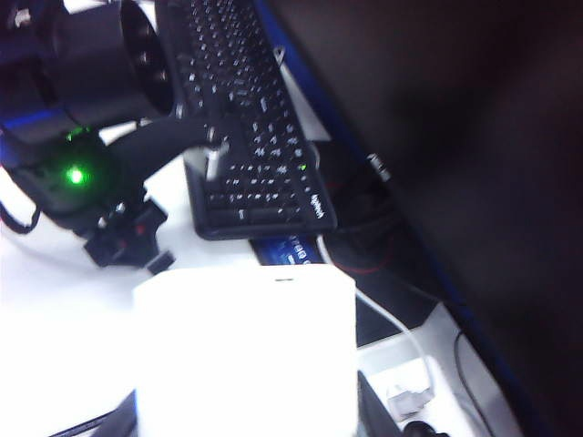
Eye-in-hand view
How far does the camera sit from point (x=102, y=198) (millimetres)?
approx. 270 mm
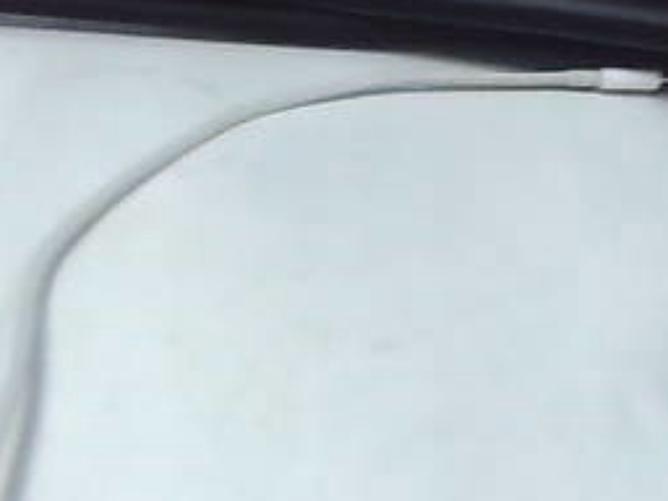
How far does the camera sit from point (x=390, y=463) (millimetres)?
approx. 220 mm
